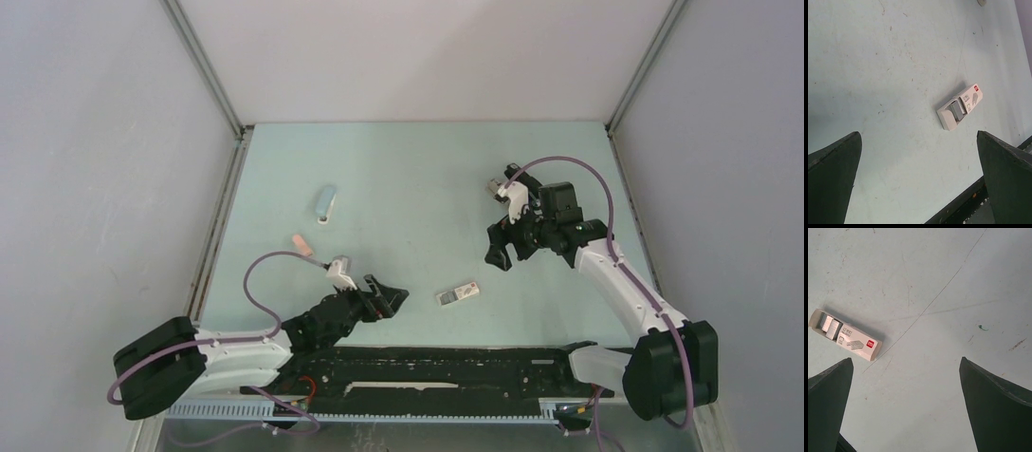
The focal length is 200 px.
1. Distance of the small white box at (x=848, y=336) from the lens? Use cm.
26.0cm
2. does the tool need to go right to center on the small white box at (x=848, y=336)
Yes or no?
No
